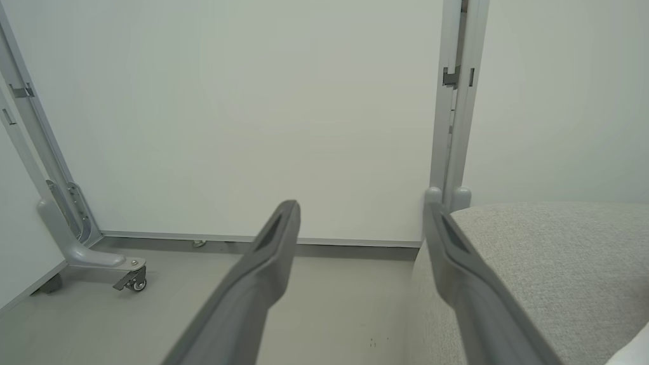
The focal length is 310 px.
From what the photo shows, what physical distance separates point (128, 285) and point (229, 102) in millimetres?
527

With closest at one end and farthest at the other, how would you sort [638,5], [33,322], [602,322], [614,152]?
[602,322]
[638,5]
[614,152]
[33,322]

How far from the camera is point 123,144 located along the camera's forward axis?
0.813 meters

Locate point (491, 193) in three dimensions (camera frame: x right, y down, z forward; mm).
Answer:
(388, 25, 693)

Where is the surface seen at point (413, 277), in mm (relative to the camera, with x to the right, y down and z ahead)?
(142, 152, 486)

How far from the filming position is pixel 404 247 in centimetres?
80.6

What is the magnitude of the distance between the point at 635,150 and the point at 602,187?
0.098m

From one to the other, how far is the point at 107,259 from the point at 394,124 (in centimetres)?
78.6

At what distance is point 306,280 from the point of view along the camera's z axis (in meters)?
0.810

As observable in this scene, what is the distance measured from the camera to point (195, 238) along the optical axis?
35.98 inches

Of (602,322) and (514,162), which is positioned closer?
(602,322)

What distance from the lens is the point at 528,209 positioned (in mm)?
401

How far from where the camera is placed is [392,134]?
68.1 centimetres

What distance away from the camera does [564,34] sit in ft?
1.757

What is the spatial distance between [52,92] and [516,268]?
102.7cm

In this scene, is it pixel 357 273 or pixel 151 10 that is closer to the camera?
pixel 151 10

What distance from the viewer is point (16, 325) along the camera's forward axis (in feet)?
2.498

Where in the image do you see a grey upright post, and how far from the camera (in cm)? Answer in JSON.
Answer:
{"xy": [453, 116], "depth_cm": 64.2}

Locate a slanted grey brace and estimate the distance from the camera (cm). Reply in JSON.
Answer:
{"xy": [36, 141], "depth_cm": 80.5}
